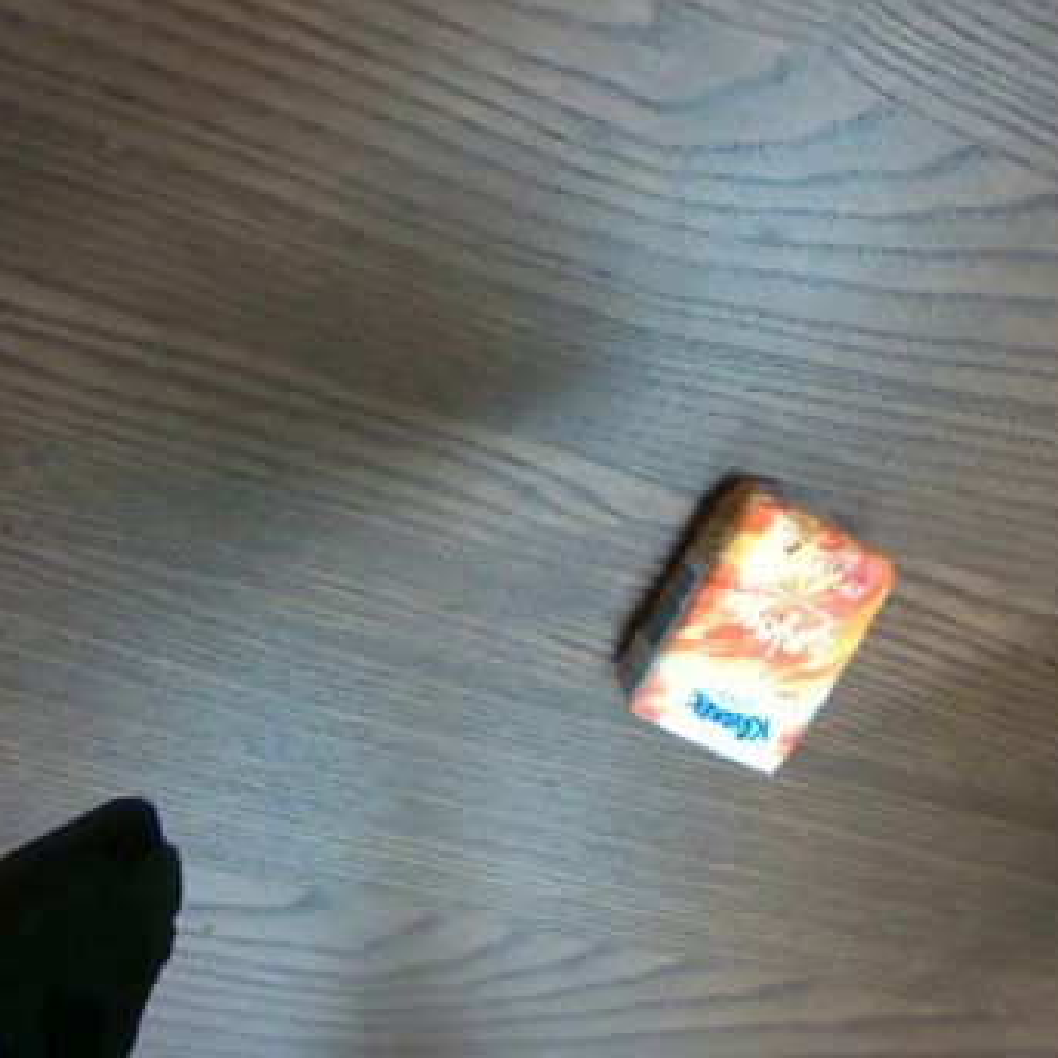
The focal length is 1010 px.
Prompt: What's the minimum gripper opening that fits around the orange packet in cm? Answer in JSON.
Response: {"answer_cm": 5.7}

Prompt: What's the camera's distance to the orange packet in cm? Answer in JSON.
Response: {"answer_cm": 28.4}

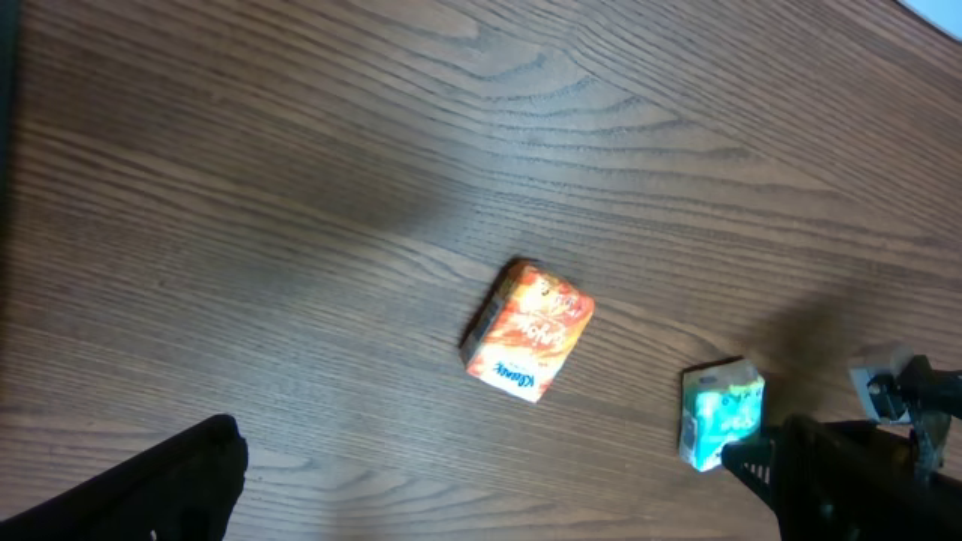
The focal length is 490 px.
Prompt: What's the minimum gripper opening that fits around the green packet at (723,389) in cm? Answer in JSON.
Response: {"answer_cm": 5.4}

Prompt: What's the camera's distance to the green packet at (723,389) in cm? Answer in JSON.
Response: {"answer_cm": 33.2}

